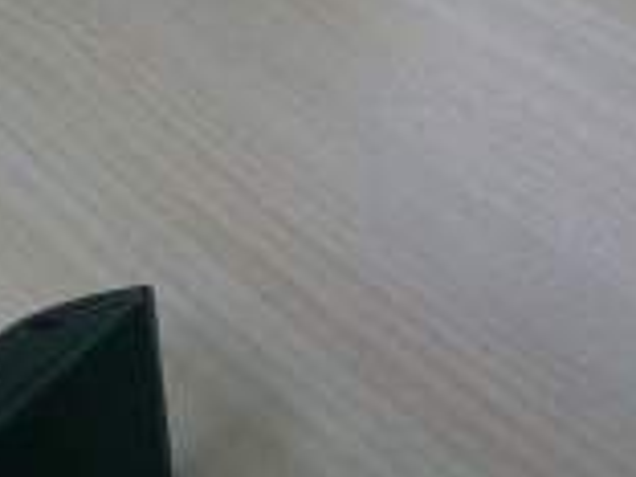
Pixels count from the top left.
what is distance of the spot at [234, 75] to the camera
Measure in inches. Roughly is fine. About 5 in
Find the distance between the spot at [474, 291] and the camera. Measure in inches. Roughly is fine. About 4 in
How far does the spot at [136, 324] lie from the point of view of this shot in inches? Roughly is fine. About 3 in
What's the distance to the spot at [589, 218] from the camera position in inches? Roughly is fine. About 4 in
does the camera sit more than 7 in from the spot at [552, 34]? No
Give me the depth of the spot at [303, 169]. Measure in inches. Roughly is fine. About 5 in
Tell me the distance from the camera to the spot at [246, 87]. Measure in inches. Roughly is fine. About 5 in
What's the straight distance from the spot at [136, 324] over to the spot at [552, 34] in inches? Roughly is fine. About 3 in
